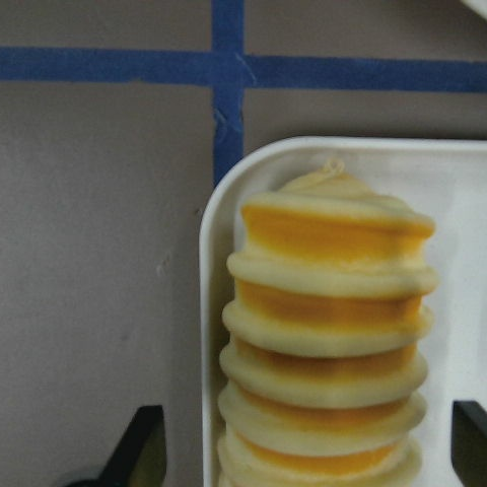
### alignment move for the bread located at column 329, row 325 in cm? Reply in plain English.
Aligning the claw with the bread located at column 329, row 325 in the gripper's frame takes 0.5 cm to the right and 3.9 cm up.

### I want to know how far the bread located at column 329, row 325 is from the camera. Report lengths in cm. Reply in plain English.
Looking through the camera, the bread located at column 329, row 325 is about 12.9 cm away.

